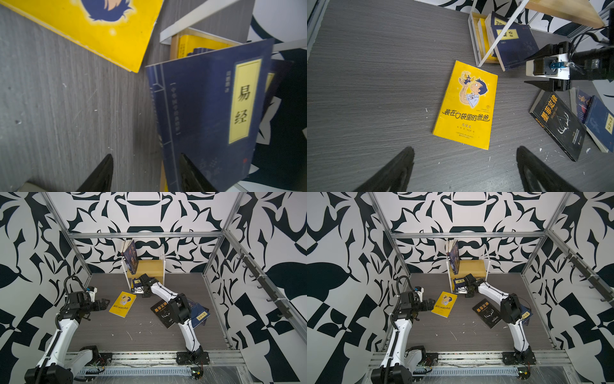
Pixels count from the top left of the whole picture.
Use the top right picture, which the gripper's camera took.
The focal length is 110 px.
Question: What's the forward offset of the yellow book at (466, 106) from the fingertips along the tool axis (cm)? No need to be exact.
Answer: 19 cm

Question: How far across, left or right, is the yellow book at (466, 106) from the jaws (cm)? No need to be exact.
Answer: 1 cm right

